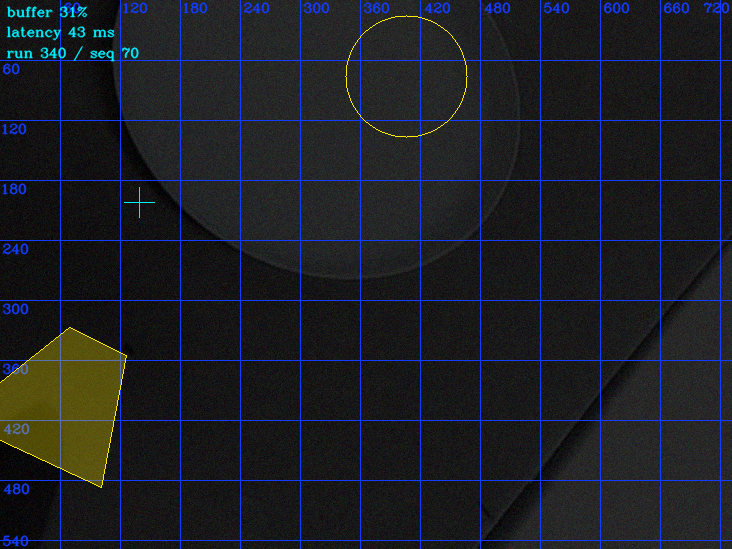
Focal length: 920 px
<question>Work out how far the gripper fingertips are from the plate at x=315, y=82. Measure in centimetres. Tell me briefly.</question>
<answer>32 cm in a straight line.</answer>
